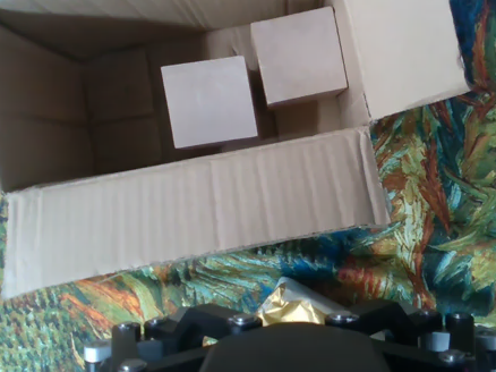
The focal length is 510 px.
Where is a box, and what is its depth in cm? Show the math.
Location: (294, 39)
Edge pixels: (290, 15), (308, 99)
Span in the image = √((308 - 290)² + (99 - 15)²) = 86 px
Actual span ≈ 6.0 cm
Distance from the camera = focal length · actual span / span in the image = 510 · 6.0 / 86 = 35.6 cm
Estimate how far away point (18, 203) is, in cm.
27.9
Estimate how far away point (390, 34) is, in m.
0.272
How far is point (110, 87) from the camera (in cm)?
41.4
